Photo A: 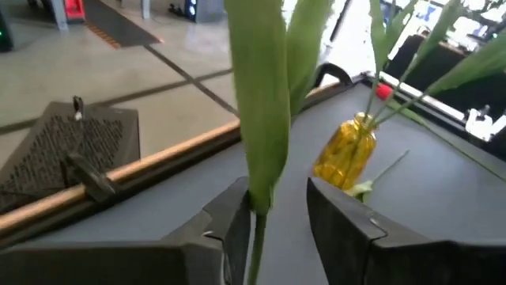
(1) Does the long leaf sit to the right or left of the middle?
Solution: right
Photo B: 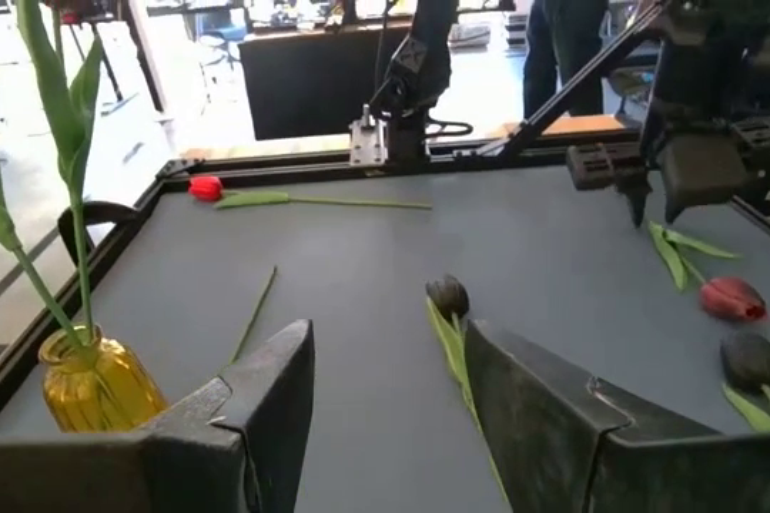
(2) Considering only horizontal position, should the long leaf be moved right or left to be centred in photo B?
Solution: left
